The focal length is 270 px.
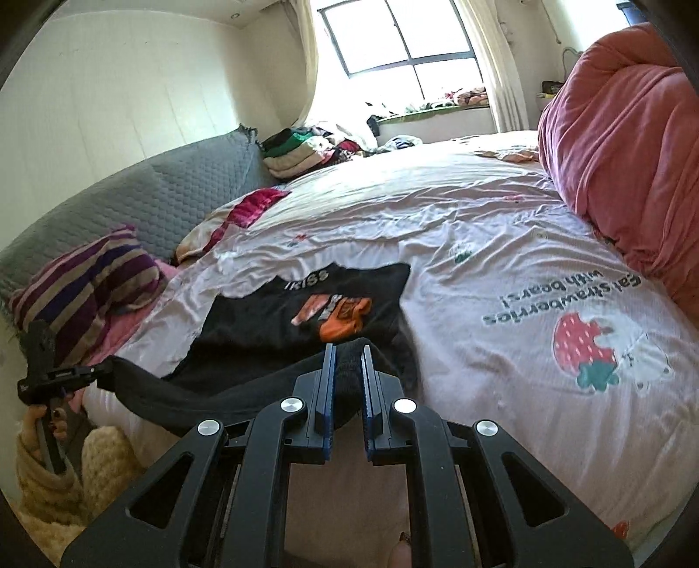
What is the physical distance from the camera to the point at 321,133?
2.056 metres

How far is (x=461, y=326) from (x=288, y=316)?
0.261 m

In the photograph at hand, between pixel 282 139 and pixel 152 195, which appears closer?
pixel 152 195

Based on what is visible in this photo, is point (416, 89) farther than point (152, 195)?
Yes

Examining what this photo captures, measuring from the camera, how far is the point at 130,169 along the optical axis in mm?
946

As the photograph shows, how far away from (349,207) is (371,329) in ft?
1.753

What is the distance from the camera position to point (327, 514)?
0.167 m

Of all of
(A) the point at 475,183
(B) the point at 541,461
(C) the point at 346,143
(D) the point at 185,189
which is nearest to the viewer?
(B) the point at 541,461

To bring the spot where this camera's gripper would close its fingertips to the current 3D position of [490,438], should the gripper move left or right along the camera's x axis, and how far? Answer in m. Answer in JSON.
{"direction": "right", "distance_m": 0.038}

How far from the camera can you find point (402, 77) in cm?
256.3

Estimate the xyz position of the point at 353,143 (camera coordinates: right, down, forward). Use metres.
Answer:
(0.058, -1.306, 2.206)

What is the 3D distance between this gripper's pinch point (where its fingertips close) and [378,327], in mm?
205

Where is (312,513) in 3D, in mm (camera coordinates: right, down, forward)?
(-30, 198, 171)

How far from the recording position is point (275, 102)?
8.204ft

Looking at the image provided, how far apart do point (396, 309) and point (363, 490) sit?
0.761 ft

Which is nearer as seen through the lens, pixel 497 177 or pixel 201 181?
pixel 497 177

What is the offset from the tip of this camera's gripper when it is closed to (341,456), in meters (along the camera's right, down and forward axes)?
(-0.006, 0.121, 0.084)

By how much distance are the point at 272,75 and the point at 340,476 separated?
344.2 cm

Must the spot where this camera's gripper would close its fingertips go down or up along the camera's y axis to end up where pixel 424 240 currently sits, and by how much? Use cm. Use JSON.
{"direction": "up", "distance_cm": 12.5}

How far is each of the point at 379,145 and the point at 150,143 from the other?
7.219 feet

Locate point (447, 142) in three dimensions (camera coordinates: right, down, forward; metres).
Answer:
(0.627, -0.899, 1.420)

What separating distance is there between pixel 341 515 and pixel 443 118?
3087 millimetres

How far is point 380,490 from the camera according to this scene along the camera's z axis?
0.579ft

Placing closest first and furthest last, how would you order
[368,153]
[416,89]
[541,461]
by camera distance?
[541,461]
[368,153]
[416,89]

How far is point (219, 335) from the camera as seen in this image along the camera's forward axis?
41.8 cm

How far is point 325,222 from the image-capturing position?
0.778 m

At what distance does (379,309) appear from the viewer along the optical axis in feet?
1.186
